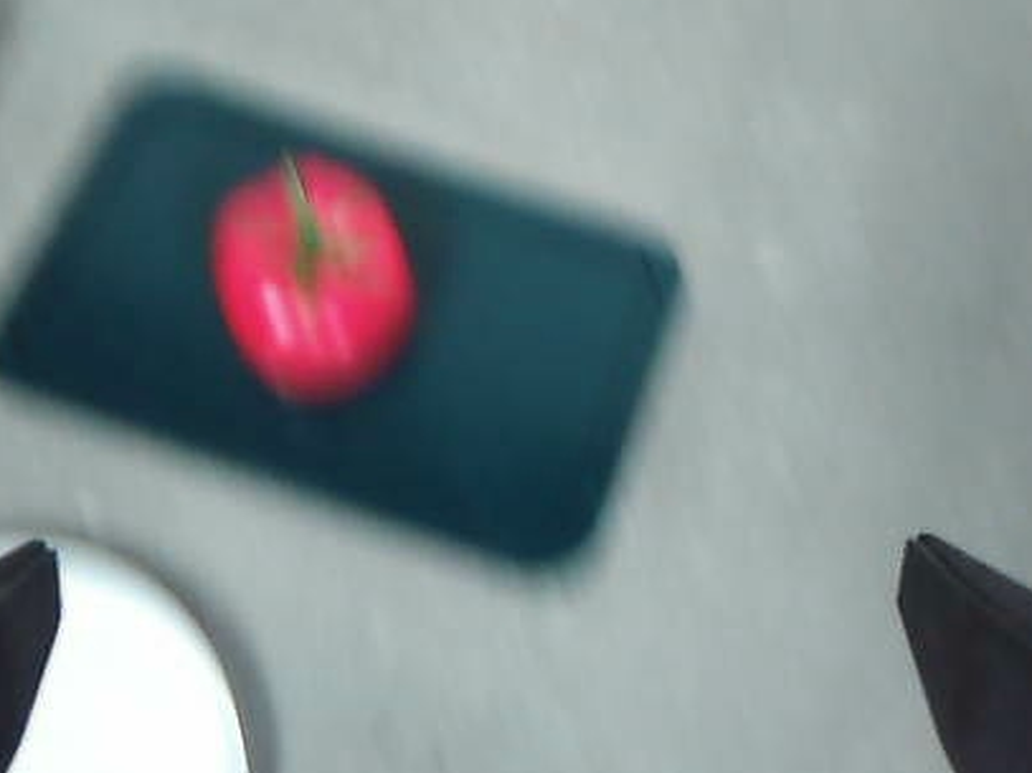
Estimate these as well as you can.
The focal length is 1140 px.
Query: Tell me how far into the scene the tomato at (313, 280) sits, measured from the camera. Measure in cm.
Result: 42.4 cm
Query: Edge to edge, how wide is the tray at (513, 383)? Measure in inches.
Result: 6.0 in
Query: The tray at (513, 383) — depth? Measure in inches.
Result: 19.0 in
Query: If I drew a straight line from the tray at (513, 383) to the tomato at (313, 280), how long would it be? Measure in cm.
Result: 10.5 cm
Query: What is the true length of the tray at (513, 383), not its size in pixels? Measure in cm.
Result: 26.0 cm
